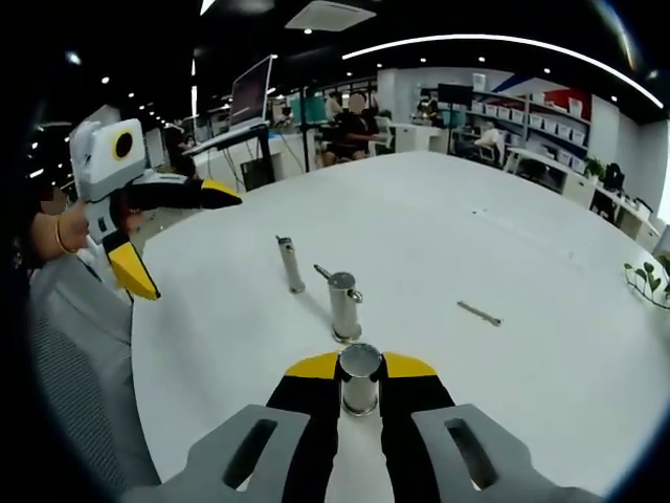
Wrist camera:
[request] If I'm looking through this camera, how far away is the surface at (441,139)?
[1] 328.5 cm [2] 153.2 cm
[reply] 1
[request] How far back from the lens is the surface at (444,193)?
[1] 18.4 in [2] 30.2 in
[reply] 1
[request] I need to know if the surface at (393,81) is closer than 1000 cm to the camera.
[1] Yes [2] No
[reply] 1
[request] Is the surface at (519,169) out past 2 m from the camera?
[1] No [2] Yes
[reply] 2
